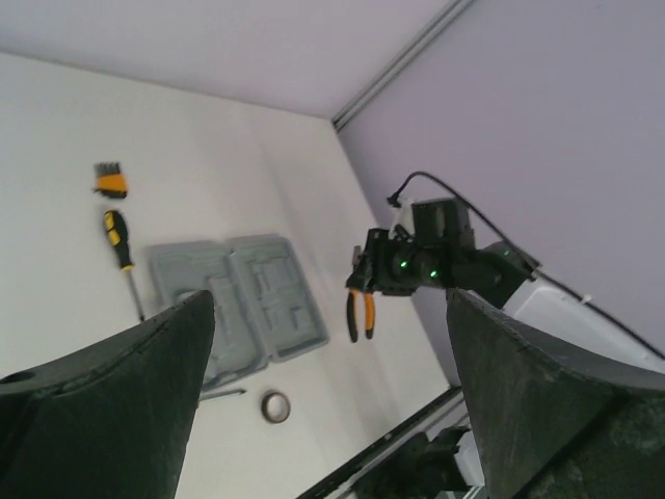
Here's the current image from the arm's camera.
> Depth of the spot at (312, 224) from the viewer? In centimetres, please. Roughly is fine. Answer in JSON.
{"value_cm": 82}
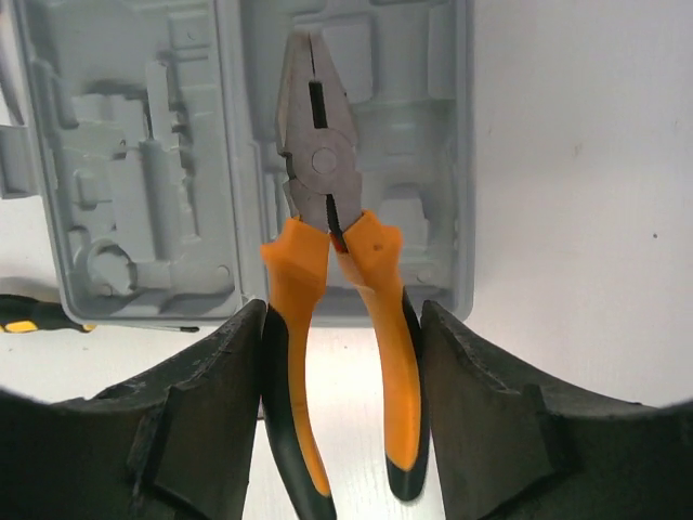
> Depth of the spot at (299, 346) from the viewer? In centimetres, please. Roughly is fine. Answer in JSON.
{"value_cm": 12}
